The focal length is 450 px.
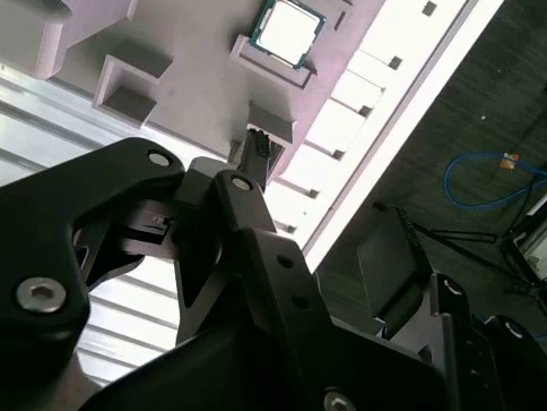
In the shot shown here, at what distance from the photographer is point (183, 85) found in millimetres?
321

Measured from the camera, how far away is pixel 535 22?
3.561 feet

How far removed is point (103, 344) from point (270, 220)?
1.414 ft

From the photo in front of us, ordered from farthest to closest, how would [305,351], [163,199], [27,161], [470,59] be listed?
[470,59] → [27,161] → [163,199] → [305,351]

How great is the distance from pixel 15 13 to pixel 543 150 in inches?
55.13

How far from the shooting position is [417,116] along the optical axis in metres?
0.335

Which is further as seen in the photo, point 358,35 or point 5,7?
point 358,35

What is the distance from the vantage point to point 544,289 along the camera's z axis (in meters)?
1.058

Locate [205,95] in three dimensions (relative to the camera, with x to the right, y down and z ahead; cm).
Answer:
(-4.9, -7.8, 32.4)

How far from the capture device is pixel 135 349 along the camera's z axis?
47.4 cm

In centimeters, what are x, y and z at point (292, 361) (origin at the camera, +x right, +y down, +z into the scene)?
(0.3, 2.4, 6.7)

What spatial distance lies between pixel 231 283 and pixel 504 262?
149.3cm

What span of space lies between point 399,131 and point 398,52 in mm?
59

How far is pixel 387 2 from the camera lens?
296mm

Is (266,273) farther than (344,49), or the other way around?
(344,49)

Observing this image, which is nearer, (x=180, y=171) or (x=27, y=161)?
(x=180, y=171)

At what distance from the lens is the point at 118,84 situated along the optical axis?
12.12 inches

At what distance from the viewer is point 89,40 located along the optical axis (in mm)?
307

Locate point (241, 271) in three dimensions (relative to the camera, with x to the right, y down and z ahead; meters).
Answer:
(-0.006, 0.013, 0.089)

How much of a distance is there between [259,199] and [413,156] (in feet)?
4.108

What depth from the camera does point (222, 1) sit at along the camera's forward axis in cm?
29.2

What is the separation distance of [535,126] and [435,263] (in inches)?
20.55

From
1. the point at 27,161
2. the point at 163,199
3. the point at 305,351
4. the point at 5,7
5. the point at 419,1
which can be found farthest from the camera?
the point at 27,161
